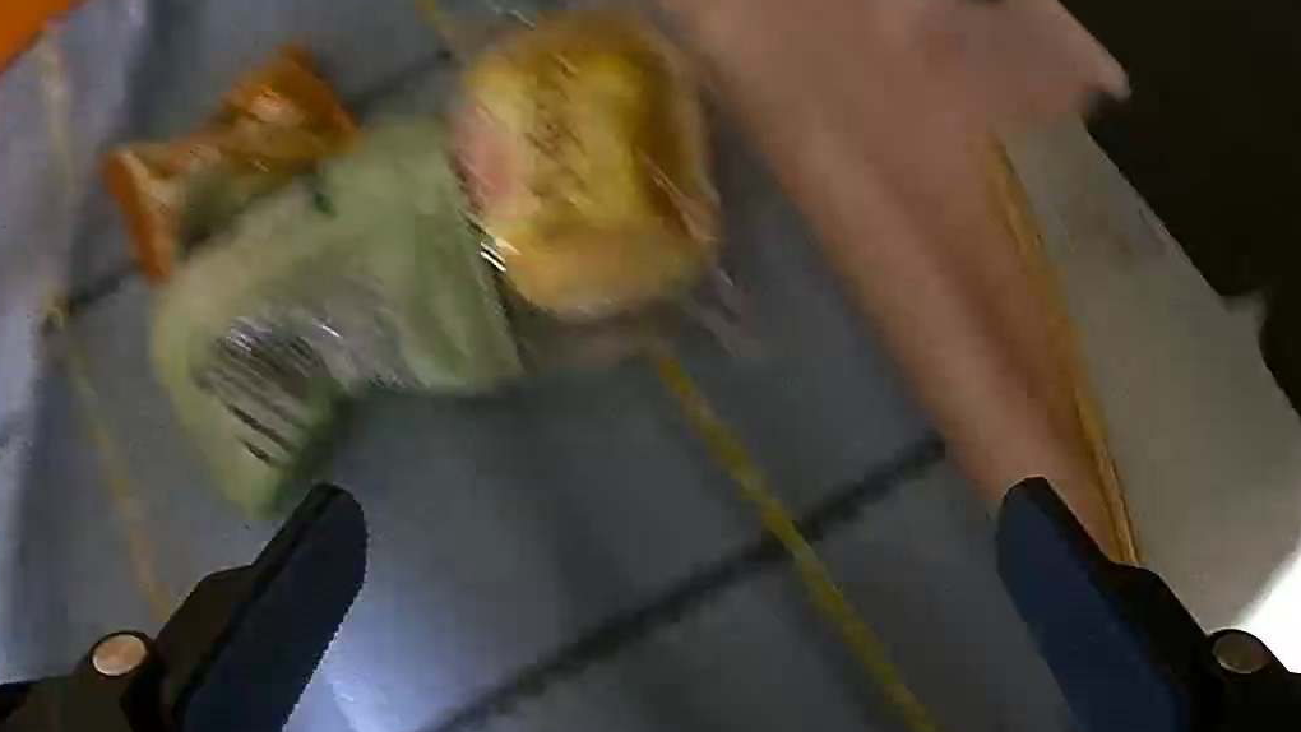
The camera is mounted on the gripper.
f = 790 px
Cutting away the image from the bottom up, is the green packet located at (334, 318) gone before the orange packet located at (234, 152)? yes
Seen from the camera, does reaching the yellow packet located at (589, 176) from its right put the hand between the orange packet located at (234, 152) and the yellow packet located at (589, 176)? no
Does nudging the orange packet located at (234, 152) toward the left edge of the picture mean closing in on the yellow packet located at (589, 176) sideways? no
